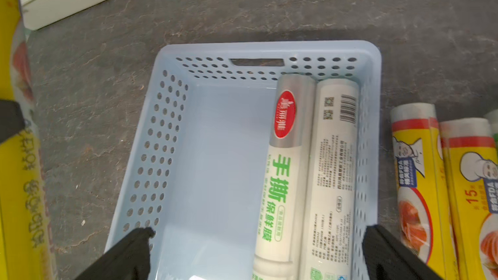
After turning this image 90 degrees to the left, is the white roll at 328,216 in the top or bottom half?
Answer:
Top
If every pixel's x were replaced by width minus x, which side would the white roll at 328,216 land on, right or left?
Answer:
Left
